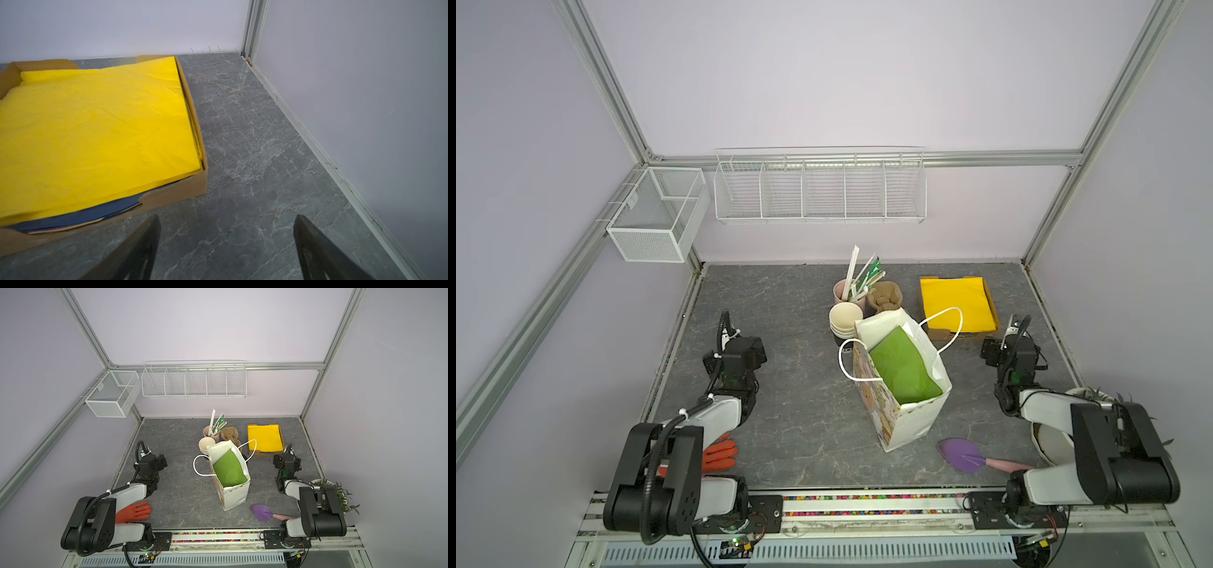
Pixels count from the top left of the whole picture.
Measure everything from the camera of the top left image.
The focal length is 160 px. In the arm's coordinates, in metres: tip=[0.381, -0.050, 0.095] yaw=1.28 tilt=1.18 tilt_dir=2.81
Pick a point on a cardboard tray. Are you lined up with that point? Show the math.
Cardboard tray: pixel (179, 191)
Spot straight below the gripper: (217, 246)
Error right in the picture ≈ -0.040 m
Error up in the picture ≈ 0.038 m
Picture right, in the arm's axes = (cos(yaw), sin(yaw)) = (cos(1.28), sin(1.28)) = (0.287, 0.958)
Picture up, in the arm's axes = (-sin(yaw), cos(yaw)) = (-0.958, 0.287)
Move = error right × picture right + error up × picture up = -0.040 × (0.287, 0.958) + 0.038 × (-0.958, 0.287) = (-0.048, -0.027) m
Goal = tip + move = (0.381, -0.050) + (-0.048, -0.027) = (0.333, -0.077) m
Length of the move = √((-0.048)² + (-0.027)²) = 0.055 m
Lined up (within 0.02 m)? 0.055 ≥ 0.02, so no
